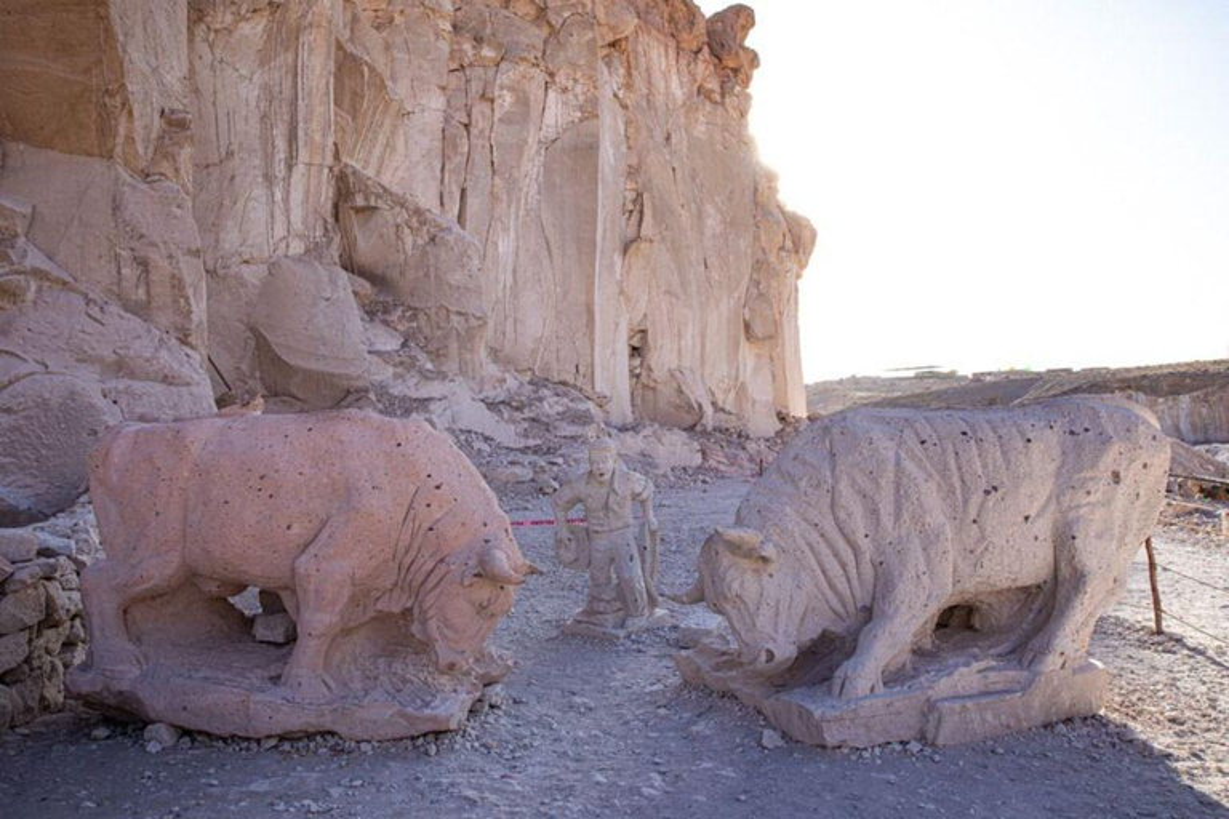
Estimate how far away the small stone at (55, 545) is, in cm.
450.8
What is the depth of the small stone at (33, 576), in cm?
415.4
